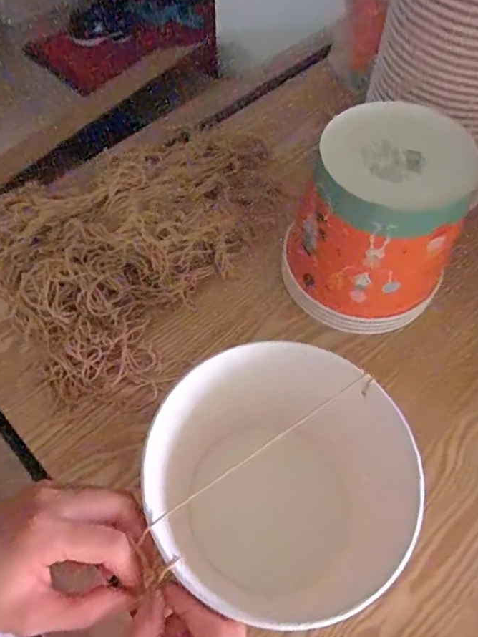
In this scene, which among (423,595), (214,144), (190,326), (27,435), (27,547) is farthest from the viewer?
(214,144)

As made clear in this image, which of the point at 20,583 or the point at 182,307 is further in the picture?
the point at 182,307

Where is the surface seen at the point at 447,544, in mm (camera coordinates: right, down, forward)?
(168, 182, 380)

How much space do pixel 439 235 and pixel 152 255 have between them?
0.262m

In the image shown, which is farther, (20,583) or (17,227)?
(17,227)

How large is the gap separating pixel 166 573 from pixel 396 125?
37.0cm

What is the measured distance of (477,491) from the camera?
401 millimetres

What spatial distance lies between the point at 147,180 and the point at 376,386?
33.4cm

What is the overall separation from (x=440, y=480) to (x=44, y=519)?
1.060ft

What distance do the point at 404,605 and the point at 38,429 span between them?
0.336 metres

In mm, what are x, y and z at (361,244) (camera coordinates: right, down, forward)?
(100, -61, 386)

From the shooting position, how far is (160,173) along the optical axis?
1.701 feet

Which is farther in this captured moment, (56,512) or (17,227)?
(17,227)

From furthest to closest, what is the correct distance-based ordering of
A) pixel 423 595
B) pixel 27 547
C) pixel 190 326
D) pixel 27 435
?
pixel 190 326 > pixel 27 435 > pixel 423 595 > pixel 27 547

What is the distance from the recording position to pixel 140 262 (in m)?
0.464

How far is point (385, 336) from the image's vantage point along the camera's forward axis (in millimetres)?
469

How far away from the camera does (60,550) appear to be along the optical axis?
0.239m

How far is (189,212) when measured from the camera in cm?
49.8

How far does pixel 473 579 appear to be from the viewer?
0.367 meters

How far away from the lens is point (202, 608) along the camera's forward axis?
0.244 m

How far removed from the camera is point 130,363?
44.4 cm

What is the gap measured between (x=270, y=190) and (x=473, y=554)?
413 mm

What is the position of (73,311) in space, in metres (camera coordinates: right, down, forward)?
(-0.161, -0.007, 0.451)
